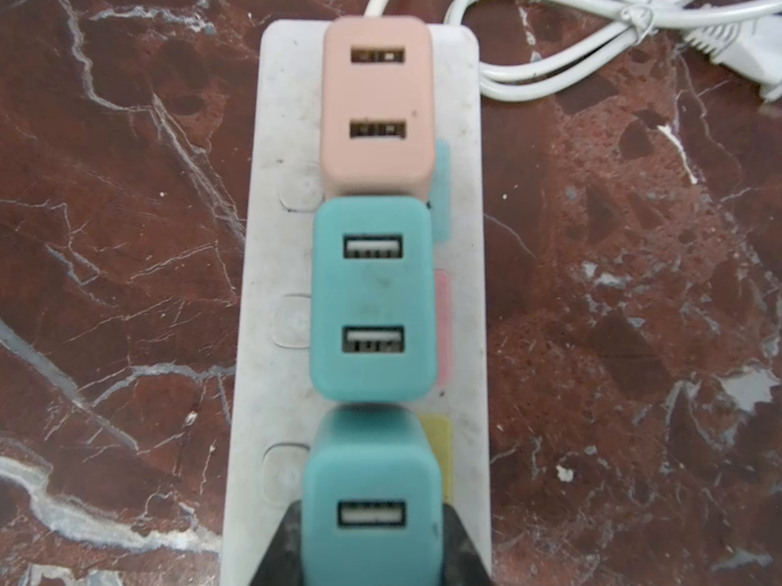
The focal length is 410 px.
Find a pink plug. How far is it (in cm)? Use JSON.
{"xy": [379, 108], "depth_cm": 9.2}
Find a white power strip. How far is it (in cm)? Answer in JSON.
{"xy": [266, 272], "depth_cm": 13.2}
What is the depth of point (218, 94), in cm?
17.7
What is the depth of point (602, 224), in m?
0.168
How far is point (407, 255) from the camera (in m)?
0.086
